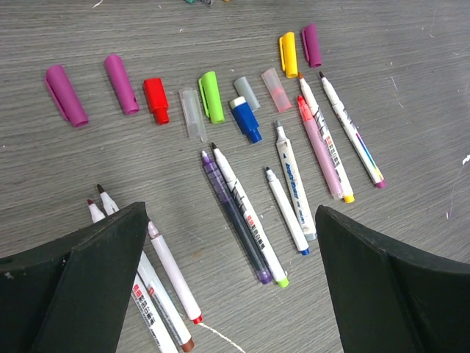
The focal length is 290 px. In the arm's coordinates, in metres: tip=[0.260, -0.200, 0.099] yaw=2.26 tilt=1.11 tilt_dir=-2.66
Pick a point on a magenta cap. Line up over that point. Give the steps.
Magenta cap: at (59, 86)
Going straight down, the gripper lands at: (190, 217)
Offset right in the image ≈ -0.097 m
Offset up in the image ≈ 0.085 m
Image right, in the arm's axes = (cos(yaw), sin(yaw)) = (cos(2.26), sin(2.26)) = (-0.636, 0.772)
Image up, in the arm's axes = (-sin(yaw), cos(yaw)) = (-0.772, -0.636)
Move = offset right · image right + offset up · image up = -0.097 · (-0.636, 0.772) + 0.085 · (-0.772, -0.636) = (-0.004, -0.129) m
Goal = tip + move = (0.260, -0.200) + (-0.004, -0.129) = (0.256, -0.329) m
Length of the move = √((-0.004)² + (-0.129)²) = 0.129 m
Lined up to begin with (within 0.02 m)? 0.129 ≥ 0.02, so no
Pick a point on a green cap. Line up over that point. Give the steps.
Green cap: at (208, 82)
Going straight down, the gripper lands at: (190, 217)
Offset right in the image ≈ 0.007 m
Offset up in the image ≈ 0.109 m
Image right, in the arm's axes = (cos(yaw), sin(yaw)) = (cos(2.26), sin(2.26)) = (-0.636, 0.772)
Image up, in the arm's axes = (-sin(yaw), cos(yaw)) = (-0.772, -0.636)
Move = offset right · image right + offset up · image up = 0.007 · (-0.636, 0.772) + 0.109 · (-0.772, -0.636) = (-0.089, -0.064) m
Goal = tip + move = (0.260, -0.200) + (-0.089, -0.064) = (0.171, -0.264) m
Length of the move = √((-0.089)² + (-0.064)²) = 0.110 m
Lined up to begin with (within 0.02 m)? 0.110 ≥ 0.02, so no
